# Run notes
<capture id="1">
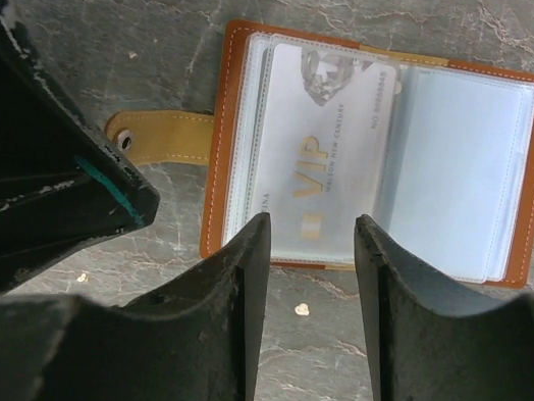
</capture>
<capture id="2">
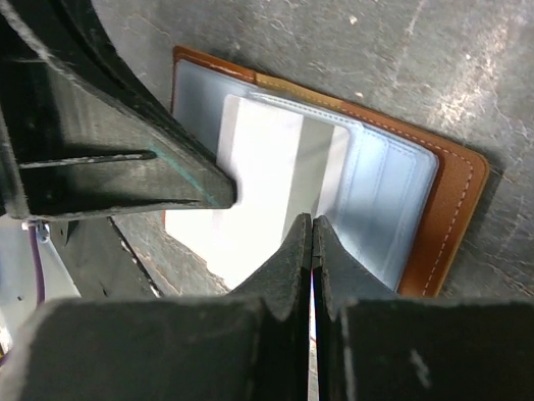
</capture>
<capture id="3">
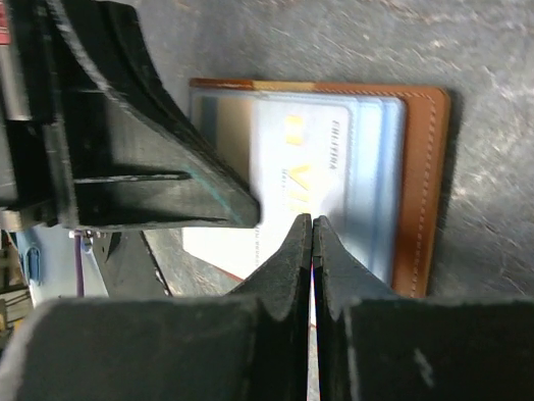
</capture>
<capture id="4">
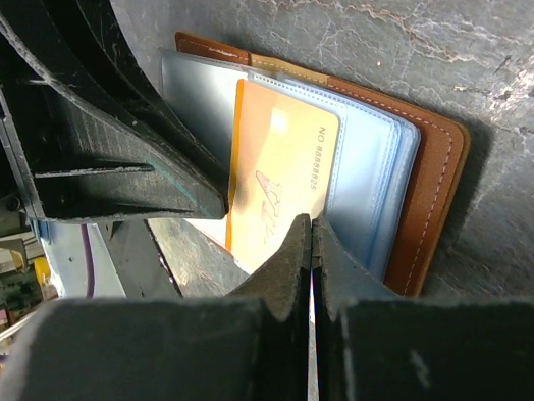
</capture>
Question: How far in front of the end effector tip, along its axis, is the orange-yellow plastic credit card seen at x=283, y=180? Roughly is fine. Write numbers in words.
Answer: Nineteen millimetres.

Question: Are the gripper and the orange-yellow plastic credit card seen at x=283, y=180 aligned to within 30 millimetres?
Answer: Yes.

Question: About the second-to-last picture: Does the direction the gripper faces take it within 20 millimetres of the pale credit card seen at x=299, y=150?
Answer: Yes.

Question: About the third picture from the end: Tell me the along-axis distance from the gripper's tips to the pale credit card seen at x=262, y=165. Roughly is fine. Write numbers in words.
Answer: Twenty-six millimetres.

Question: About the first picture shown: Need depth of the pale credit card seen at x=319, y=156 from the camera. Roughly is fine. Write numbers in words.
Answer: One hundred seventy-three millimetres.

